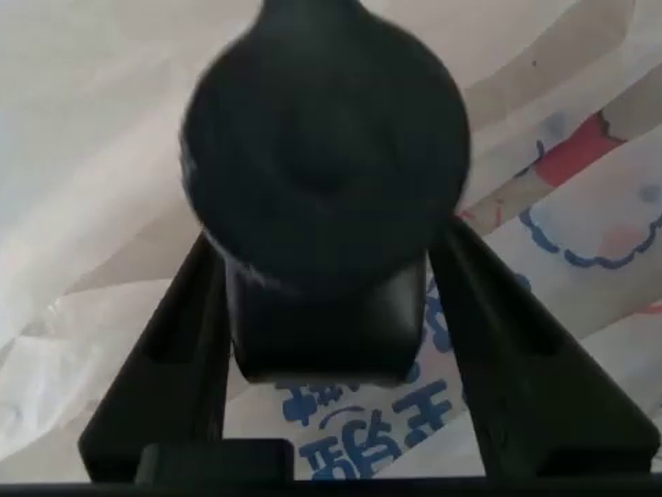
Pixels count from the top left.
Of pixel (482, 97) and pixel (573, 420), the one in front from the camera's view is pixel (573, 420).
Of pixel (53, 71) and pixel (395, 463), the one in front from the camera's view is pixel (53, 71).
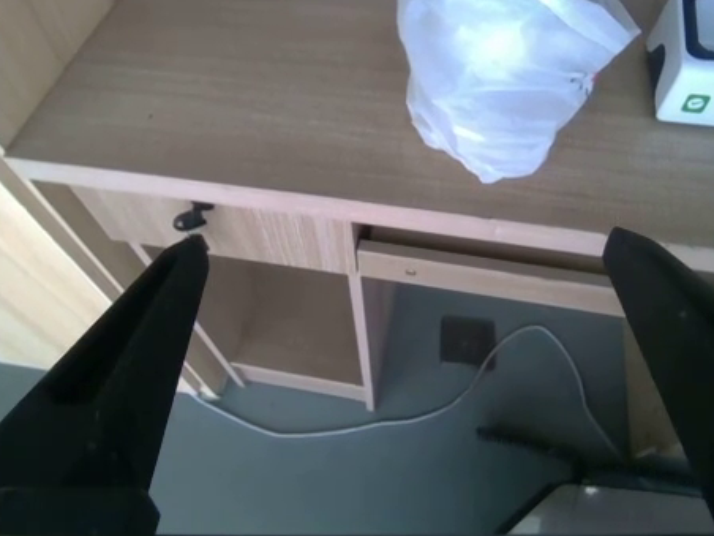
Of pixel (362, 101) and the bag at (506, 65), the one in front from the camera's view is the bag at (506, 65).
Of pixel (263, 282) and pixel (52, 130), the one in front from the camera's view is pixel (52, 130).
